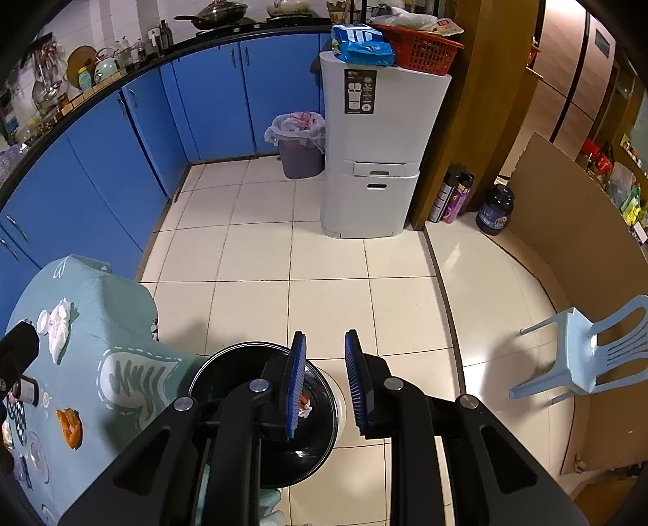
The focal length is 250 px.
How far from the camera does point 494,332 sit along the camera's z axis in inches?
30.76

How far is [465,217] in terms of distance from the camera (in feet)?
3.555

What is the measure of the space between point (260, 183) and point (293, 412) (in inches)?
52.01

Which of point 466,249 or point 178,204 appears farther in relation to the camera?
point 178,204

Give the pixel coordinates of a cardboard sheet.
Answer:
[567, 210]

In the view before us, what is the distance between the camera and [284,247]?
1.017m

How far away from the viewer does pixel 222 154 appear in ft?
4.296

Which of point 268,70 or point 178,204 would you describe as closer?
point 268,70

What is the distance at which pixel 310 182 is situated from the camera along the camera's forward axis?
1.240 metres

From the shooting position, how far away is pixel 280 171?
50.99 inches

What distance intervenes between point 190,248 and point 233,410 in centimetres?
112.1

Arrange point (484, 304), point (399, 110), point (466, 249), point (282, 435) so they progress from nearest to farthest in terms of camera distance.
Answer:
1. point (282, 435)
2. point (399, 110)
3. point (484, 304)
4. point (466, 249)

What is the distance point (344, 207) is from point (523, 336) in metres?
0.913

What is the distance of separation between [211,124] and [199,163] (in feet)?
1.021

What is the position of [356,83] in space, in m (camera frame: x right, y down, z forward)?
(0.082, -0.479, 0.486)

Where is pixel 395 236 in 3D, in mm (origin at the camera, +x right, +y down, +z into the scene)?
(316, -170, 1055)

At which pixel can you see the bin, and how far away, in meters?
(227,364), 0.355 meters

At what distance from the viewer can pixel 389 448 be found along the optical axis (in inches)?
24.63

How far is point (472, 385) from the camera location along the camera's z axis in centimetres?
68.6

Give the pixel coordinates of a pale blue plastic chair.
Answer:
(587, 356)
